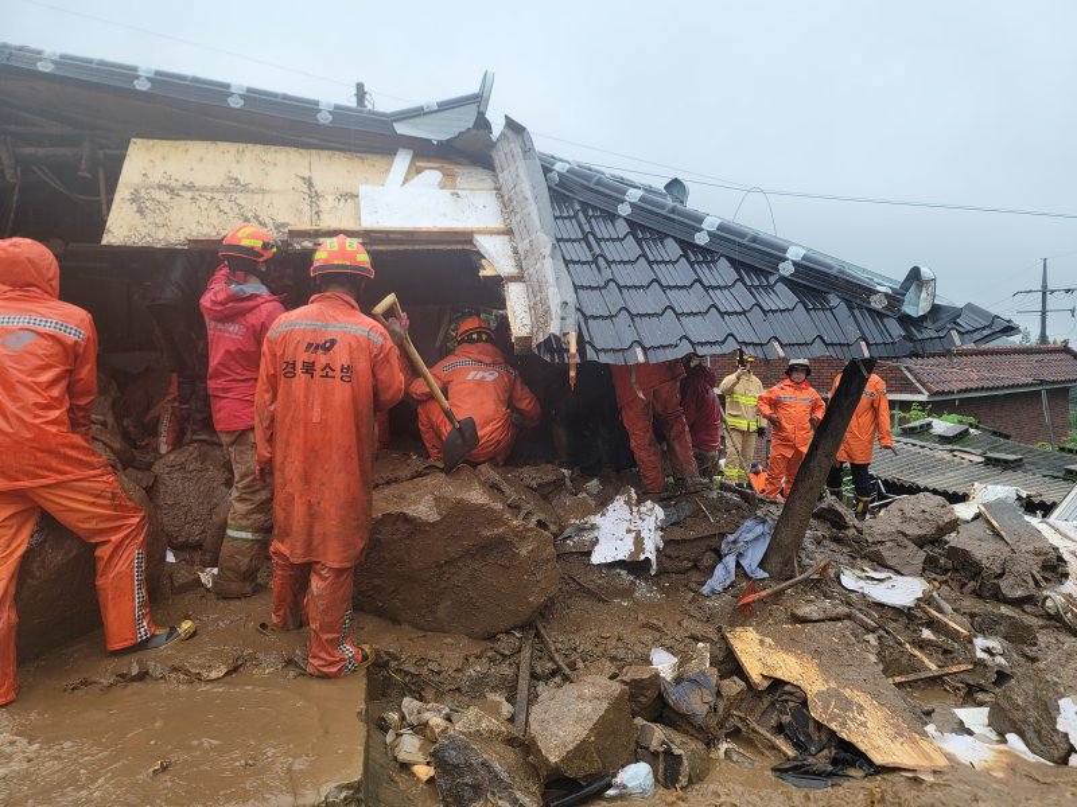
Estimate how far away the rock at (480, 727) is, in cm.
313.3
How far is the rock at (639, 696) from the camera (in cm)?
368.8
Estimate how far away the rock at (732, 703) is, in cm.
382.0
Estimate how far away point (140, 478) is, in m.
4.512
